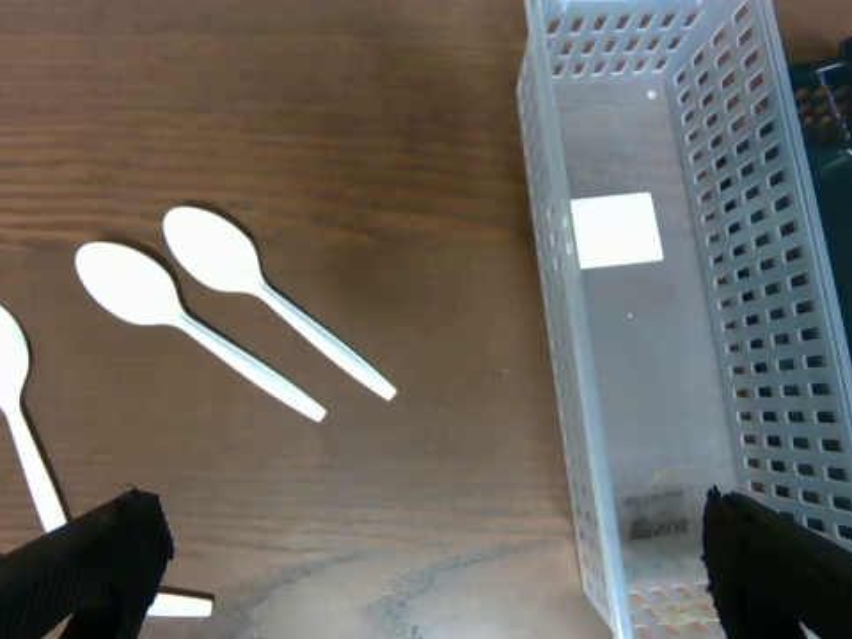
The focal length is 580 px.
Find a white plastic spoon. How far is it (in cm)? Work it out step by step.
Position in the image: (126, 281)
Edge pixels: (77, 253), (285, 378)
Apparent size = sqrt((285 - 77)^2 + (378 - 253)^2) = 243 px
Actual size: about 14.4 cm
Distance from the camera = focal length * actual size / apparent size = 580 * 14.4 / 243 = 34.4 cm
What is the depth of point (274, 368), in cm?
33.9
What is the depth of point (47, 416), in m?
0.327
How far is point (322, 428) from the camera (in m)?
0.336
